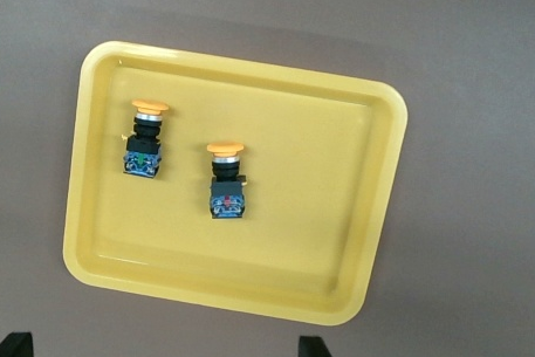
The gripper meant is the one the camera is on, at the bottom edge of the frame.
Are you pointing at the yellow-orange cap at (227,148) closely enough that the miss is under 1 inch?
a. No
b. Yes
a
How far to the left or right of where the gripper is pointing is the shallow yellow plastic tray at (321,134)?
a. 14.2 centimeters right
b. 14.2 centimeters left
a
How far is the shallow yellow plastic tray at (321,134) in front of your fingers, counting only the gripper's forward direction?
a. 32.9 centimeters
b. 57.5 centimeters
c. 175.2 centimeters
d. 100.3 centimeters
a
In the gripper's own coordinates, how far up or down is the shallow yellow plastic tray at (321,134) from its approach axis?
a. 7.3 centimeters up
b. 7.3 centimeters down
a
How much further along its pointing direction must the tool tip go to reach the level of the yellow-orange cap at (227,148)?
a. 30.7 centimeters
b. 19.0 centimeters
a
